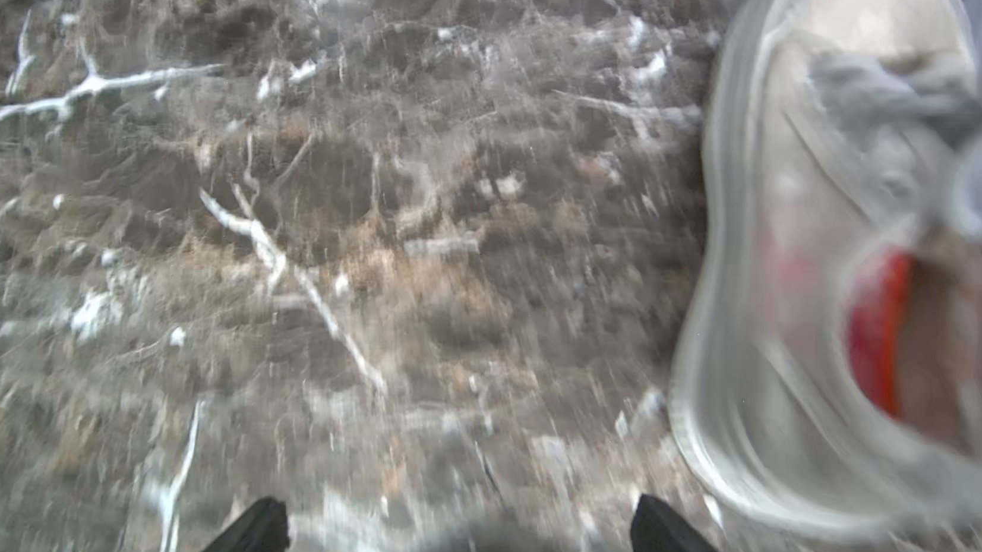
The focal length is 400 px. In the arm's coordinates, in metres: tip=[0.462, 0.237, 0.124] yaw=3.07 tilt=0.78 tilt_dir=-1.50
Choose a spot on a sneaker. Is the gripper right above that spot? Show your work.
Sneaker: pixel (827, 431)
Going straight down, the gripper lands at: (488, 470)
Offset right in the picture ≈ 0.107 m
Offset up in the picture ≈ 0.019 m
Picture right, in the arm's axes = (cos(yaw), sin(yaw)) = (cos(3.07), sin(3.07)) = (-0.997, 0.072)
Picture up, in the arm's axes = (-sin(yaw), cos(yaw)) = (-0.072, -0.997)
Move = offset right · picture right + offset up · picture up = 0.107 · (-0.997, 0.072) + 0.019 · (-0.072, -0.997) = (-0.108, -0.011) m
New position = tip + move = (0.462, 0.237) + (-0.108, -0.011) = (0.354, 0.226) m
Distance to move = √((-0.108)² + (-0.011)²) = 0.109 m
Lined up (within 0.02 m)? 0.109 ≥ 0.02, so no
